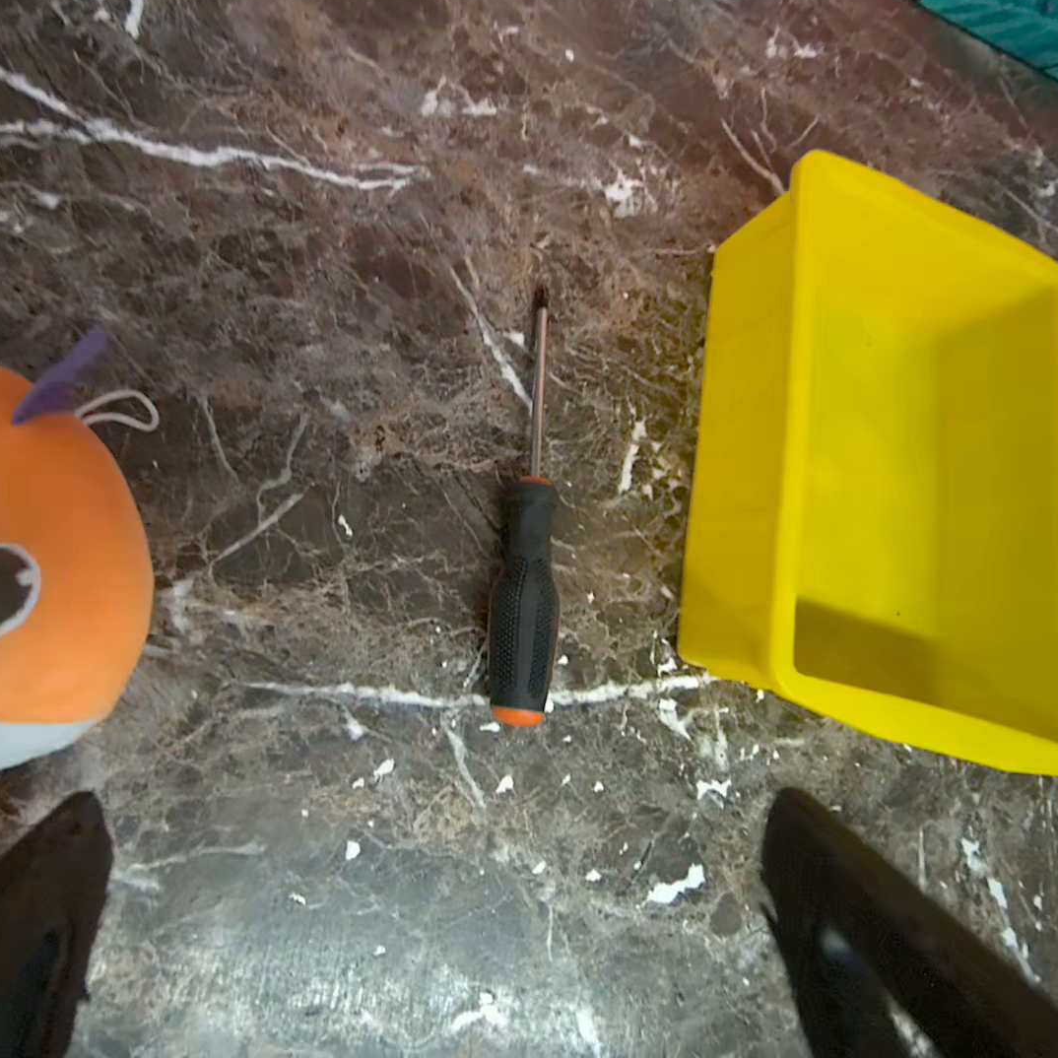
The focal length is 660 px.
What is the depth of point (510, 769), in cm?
29.2
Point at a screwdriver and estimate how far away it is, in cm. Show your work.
Location: (526, 587)
Edges: (518, 726), (542, 286)
Size in the image = sqrt((542 - 518)^2 + (726 - 286)^2) = 441 px
True size ≈ 20.0 cm
Depth = focal length * true size / size in the image = 660 * 20.0 / 441 = 29.9 cm
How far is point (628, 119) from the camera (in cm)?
39.0
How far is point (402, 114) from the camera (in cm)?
34.7
